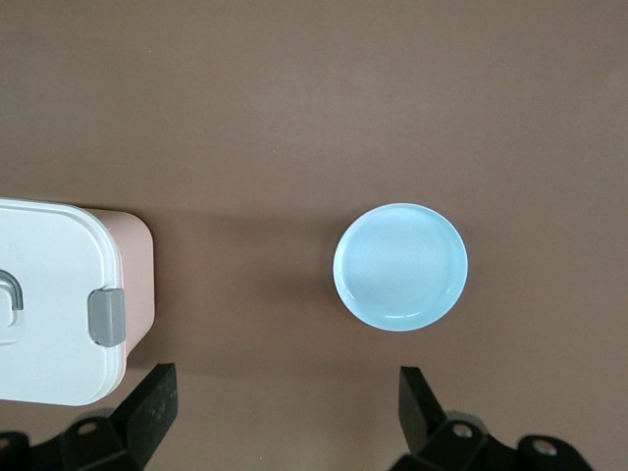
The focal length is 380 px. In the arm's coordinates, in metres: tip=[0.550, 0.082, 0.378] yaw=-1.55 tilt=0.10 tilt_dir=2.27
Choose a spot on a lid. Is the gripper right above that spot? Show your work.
Lid: at (62, 294)
Spot straight below the gripper: (326, 231)
Offset right in the image ~ -0.285 m
Offset up in the image ~ -0.044 m
Image right, in the arm's axes = (cos(yaw), sin(yaw)) = (cos(-1.55), sin(-1.55)) = (0.021, -1.000)
Image up, in the arm's axes = (-sin(yaw), cos(yaw)) = (1.000, 0.021)
Move = offset right * image right + offset up * image up = -0.285 * (0.021, -1.000) + (-0.044) * (1.000, 0.021) = (-0.050, 0.284) m
New position = tip + move = (0.550, 0.082) + (-0.050, 0.284) = (0.500, 0.366) m
Length of the move = sqrt((-0.050)**2 + 0.284**2) = 0.288 m
Lined up (within 0.02 m)? 0.288 >= 0.02, so no
